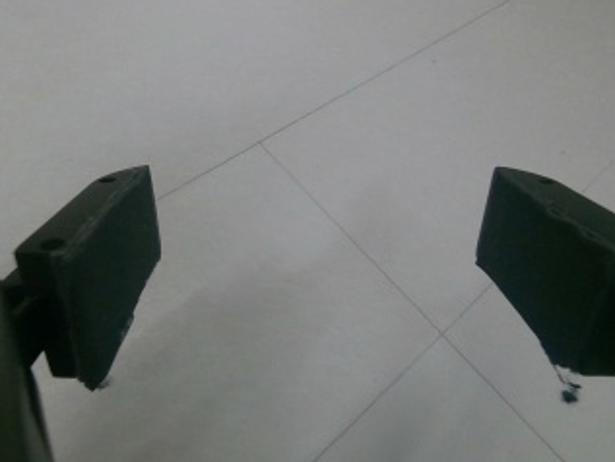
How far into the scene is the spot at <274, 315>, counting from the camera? 0.129 metres
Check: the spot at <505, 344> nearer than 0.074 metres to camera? no
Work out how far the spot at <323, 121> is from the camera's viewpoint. 0.169 metres
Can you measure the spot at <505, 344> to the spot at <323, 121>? 0.103 metres
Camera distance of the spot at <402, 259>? 0.144 metres
